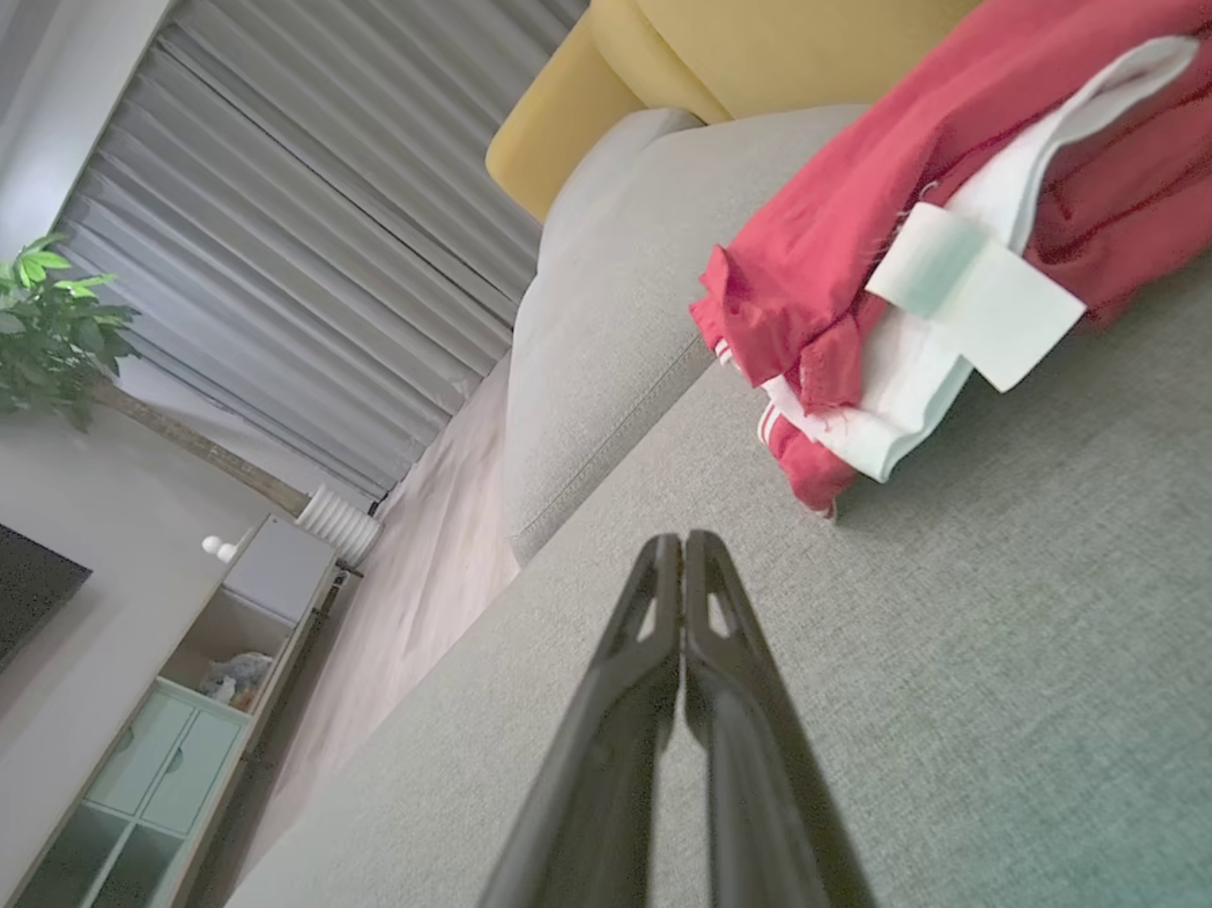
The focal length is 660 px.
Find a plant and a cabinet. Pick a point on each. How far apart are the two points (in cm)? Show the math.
Plant: pixel (26, 326), depth ≈ 249.6 cm
Cabinet: pixel (204, 718), depth ≈ 209.7 cm
Offset in the image plane ≈ 172.0 cm
Depth offset = 249.6 - 209.7 = 39.9 cm
Straight-line distance = sqrt(offset in the image plane^2 + depth offset^2) = sqrt(172.0^2 + 39.9^2) = 176.6 cm
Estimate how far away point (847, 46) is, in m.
0.615
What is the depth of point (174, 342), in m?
3.489
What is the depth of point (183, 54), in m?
2.898
